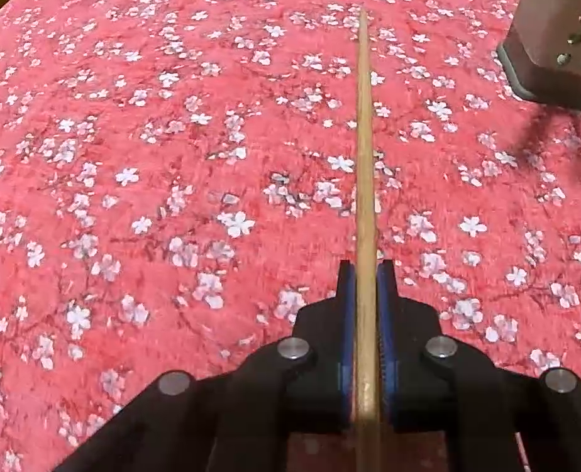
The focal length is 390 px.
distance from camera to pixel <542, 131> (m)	0.17
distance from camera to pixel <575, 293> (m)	0.12
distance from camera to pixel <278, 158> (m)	0.16
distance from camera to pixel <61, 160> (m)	0.17
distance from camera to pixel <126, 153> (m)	0.17
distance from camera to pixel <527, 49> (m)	0.17
